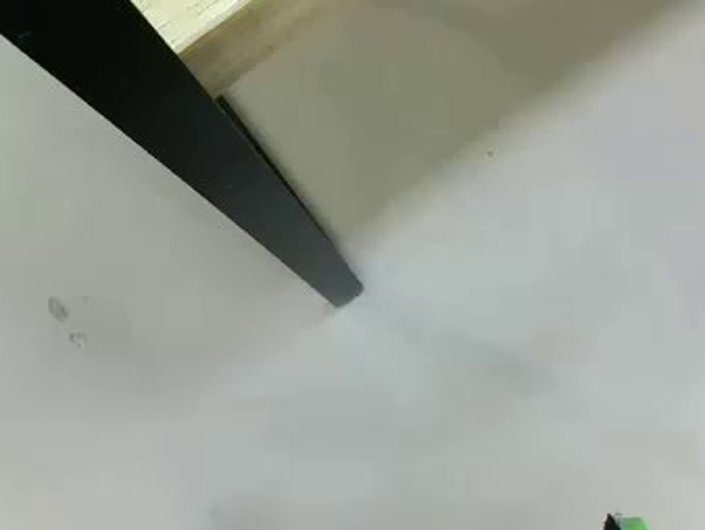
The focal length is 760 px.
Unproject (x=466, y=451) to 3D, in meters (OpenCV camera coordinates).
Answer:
(0.036, 0.058, 0.229)

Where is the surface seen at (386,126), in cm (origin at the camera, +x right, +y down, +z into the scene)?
(1.2, -4.7, 25.3)

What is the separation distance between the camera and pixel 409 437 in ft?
0.76

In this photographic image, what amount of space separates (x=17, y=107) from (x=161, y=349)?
0.384 ft

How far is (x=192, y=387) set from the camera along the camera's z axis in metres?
0.24

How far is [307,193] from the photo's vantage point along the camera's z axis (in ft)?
0.82

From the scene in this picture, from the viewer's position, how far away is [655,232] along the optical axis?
235 mm

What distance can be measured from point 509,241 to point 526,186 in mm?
19

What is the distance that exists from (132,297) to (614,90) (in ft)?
0.59

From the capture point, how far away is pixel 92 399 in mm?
246

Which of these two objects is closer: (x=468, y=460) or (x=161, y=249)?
(x=468, y=460)

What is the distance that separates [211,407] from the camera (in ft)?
0.79

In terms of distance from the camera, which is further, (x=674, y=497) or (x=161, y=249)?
(x=161, y=249)

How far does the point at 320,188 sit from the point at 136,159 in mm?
69

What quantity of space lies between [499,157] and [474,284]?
0.143 feet

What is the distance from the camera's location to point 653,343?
228 millimetres

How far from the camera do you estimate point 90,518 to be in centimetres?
23.8

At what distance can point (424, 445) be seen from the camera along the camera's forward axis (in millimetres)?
231

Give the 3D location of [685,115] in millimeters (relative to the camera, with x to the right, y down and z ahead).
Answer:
(115, -53, 242)
